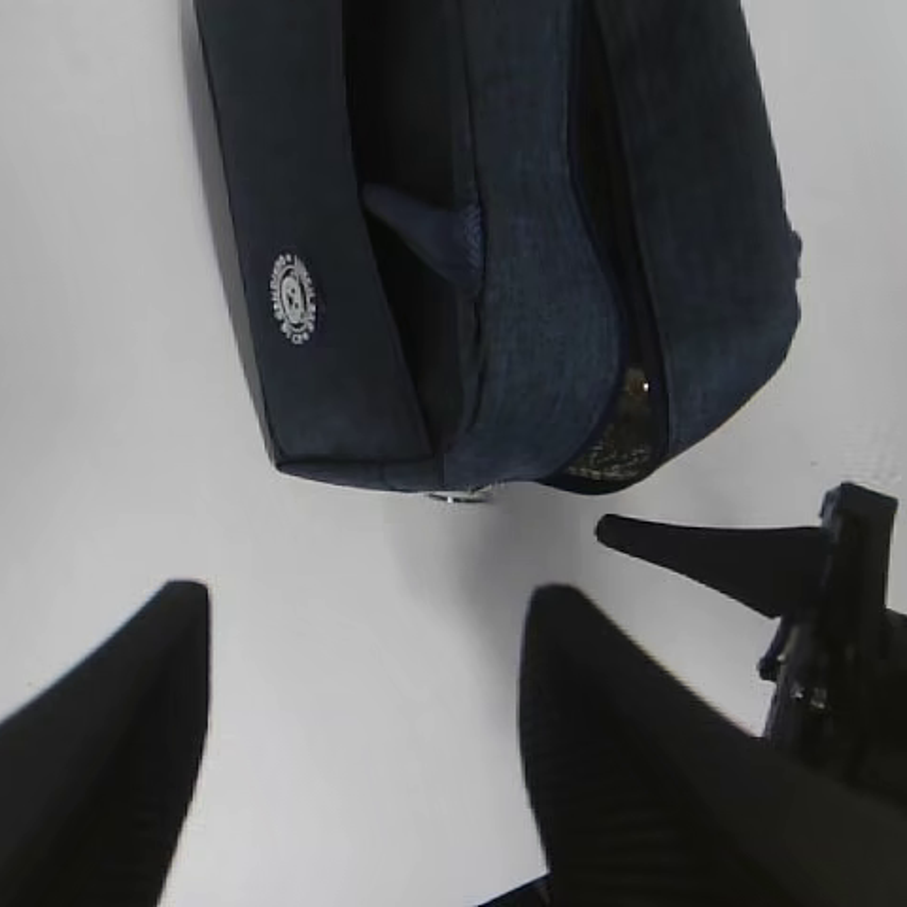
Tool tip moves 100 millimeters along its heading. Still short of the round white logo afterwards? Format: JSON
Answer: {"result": true}
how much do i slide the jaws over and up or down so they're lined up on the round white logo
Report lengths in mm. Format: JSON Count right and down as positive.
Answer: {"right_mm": -26, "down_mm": -2}
